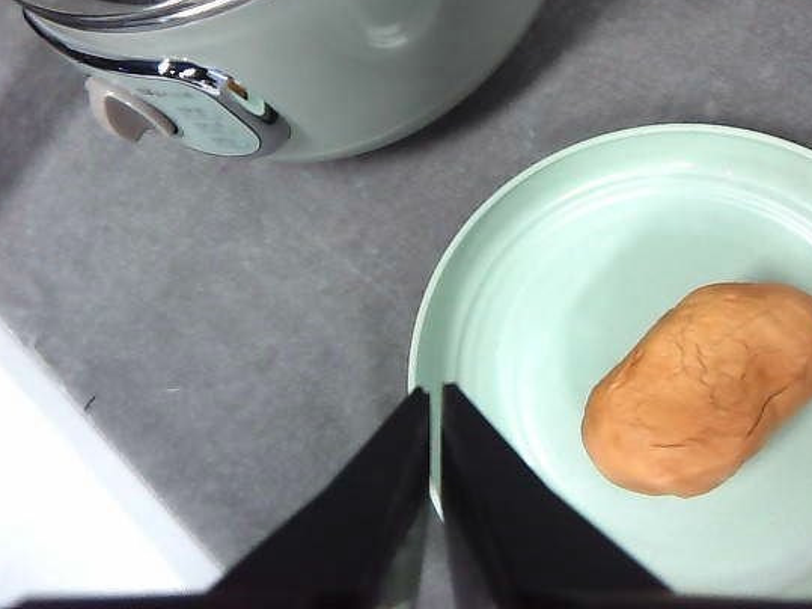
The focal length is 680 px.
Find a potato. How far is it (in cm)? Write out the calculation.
Position in the image: (710, 388)
Endpoints: (609, 480), (805, 294)
Size in the image = √((805 − 609)² + (480 − 294)²) = 270 px
Real size ≈ 8.8 cm
Depth = focal length × real size / size in the image = 680 × 8.8 / 270 = 22.2 cm
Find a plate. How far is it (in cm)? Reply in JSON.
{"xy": [541, 278], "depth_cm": 29.6}
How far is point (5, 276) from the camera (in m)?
0.41
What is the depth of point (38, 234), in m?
0.41
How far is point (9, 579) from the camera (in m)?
0.35
